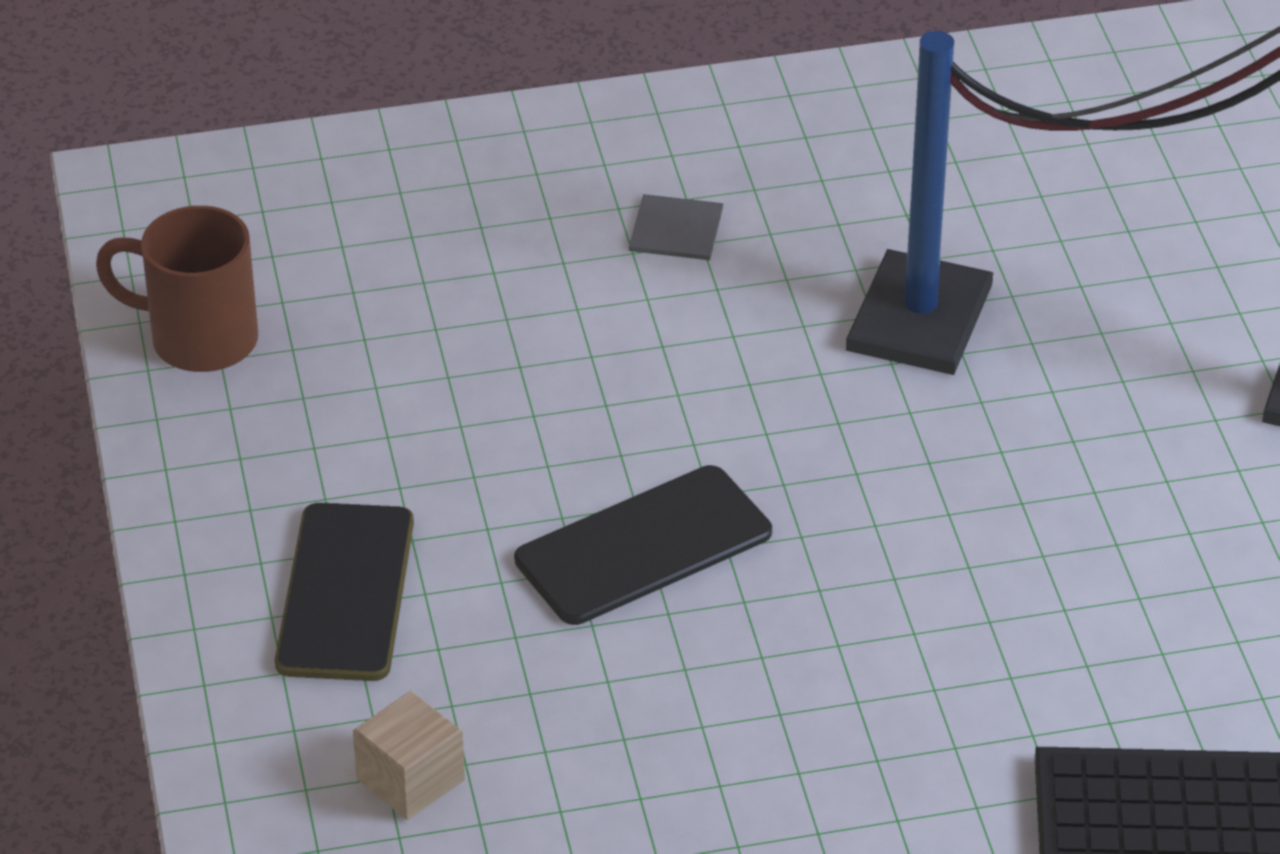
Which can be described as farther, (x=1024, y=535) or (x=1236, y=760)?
(x=1024, y=535)

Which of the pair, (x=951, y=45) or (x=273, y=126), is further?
(x=273, y=126)

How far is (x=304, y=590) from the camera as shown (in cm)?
243.2

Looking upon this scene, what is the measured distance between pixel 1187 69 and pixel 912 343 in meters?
0.37

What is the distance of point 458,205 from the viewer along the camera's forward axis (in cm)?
271.0

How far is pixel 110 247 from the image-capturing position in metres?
2.57

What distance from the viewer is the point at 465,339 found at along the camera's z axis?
2611mm

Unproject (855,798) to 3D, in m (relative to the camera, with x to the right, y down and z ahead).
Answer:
(0.126, 0.218, 2.320)

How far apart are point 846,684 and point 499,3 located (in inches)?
63.43

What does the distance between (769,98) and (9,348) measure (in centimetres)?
98.0

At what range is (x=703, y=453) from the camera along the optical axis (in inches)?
99.67

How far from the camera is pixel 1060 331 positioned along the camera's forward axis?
2615 mm

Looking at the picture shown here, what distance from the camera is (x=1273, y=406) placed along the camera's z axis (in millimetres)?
2541

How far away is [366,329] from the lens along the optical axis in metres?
2.62

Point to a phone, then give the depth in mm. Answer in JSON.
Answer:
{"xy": [345, 592], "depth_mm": 2431}

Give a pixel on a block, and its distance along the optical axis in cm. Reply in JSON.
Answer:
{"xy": [409, 755], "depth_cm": 228.4}

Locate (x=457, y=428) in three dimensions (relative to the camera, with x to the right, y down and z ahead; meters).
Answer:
(-0.118, 0.001, 2.549)

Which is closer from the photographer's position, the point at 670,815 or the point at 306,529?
the point at 670,815

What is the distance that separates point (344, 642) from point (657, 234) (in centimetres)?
42.8
